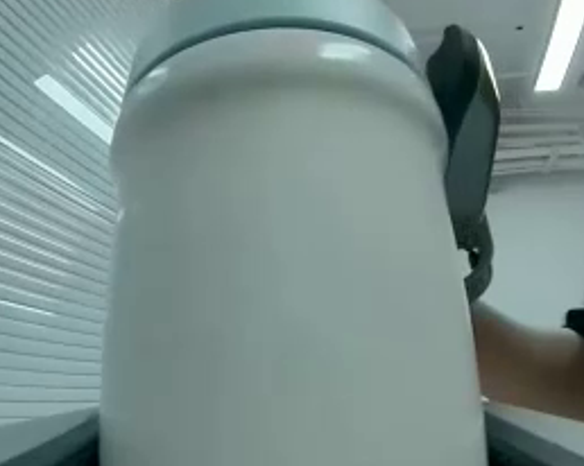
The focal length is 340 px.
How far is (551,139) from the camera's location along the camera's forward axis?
266.8cm

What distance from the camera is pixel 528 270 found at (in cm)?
271.1

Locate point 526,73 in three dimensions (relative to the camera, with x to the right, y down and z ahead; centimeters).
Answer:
(201.0, -138.8, 249.0)

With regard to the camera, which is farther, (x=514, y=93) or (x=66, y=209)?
(x=514, y=93)

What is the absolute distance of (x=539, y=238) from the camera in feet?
9.07

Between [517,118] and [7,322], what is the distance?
3685 millimetres

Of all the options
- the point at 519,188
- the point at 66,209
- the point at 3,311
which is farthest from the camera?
the point at 519,188

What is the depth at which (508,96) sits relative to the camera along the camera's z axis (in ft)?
8.94

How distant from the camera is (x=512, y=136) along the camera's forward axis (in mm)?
2793

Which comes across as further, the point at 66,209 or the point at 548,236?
the point at 548,236

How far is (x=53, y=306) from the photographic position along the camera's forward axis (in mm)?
452

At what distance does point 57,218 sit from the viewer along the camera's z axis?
1.562 ft

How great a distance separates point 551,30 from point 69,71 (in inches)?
96.70

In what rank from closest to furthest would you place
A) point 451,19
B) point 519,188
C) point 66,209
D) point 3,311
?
point 3,311 < point 66,209 < point 451,19 < point 519,188

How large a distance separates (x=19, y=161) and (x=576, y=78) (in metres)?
3.36

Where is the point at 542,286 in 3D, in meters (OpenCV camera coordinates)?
(2.204, 0.449, 2.617)

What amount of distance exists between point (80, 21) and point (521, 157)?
3362mm

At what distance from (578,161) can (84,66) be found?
12.316 ft

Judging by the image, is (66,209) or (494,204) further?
(494,204)

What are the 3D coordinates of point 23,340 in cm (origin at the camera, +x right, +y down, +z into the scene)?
(-38.2, 15.1, 39.7)

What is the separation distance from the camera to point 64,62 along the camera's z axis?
0.50 metres

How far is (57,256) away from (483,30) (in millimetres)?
3005

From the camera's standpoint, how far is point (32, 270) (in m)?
0.43
